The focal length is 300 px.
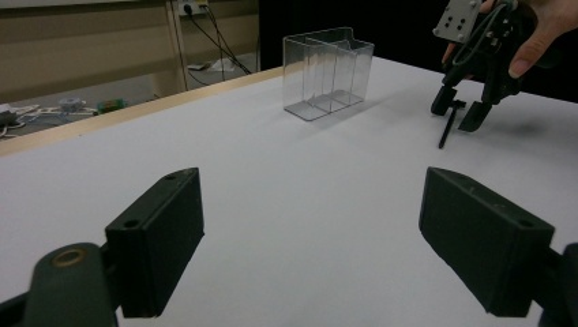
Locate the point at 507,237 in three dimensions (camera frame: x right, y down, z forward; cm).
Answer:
(5.0, 1.7, 6.7)

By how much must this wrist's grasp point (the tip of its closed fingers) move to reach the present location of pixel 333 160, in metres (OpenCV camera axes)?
(0.040, -0.011, 0.221)

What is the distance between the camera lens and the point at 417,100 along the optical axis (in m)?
0.474

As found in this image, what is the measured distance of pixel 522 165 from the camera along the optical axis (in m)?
0.331

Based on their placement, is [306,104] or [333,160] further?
[306,104]

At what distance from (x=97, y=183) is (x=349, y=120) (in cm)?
31.2

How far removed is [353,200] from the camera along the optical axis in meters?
0.280

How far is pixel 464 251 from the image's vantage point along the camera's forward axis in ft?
0.269

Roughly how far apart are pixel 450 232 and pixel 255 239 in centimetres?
17.5

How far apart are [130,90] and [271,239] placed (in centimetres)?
218.9

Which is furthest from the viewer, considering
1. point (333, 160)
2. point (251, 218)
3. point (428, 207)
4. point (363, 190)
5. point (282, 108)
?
point (282, 108)

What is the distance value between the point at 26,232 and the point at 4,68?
4.702ft

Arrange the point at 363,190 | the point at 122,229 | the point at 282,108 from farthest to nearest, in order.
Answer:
1. the point at 282,108
2. the point at 363,190
3. the point at 122,229

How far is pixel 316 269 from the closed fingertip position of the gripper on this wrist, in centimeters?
12.7

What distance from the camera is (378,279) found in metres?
0.211

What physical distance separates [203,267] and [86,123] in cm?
37.2

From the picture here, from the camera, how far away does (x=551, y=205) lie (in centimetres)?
27.9

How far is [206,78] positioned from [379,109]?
169.1cm

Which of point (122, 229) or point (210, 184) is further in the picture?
point (210, 184)

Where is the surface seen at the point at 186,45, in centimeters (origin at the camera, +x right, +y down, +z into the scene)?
(-53.4, -60.9, 152.6)

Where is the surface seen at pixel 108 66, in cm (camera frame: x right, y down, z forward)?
(-88.5, -47.5, 143.7)

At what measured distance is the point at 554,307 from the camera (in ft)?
0.200

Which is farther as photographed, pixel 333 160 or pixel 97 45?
pixel 97 45

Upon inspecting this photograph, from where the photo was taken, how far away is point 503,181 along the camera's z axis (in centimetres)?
30.6

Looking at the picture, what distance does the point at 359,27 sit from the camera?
1.035 m

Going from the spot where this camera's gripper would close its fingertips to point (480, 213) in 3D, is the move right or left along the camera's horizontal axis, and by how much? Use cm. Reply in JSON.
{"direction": "right", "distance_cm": 4.0}

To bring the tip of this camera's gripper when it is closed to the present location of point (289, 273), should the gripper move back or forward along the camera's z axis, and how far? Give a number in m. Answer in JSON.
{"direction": "forward", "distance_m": 0.101}
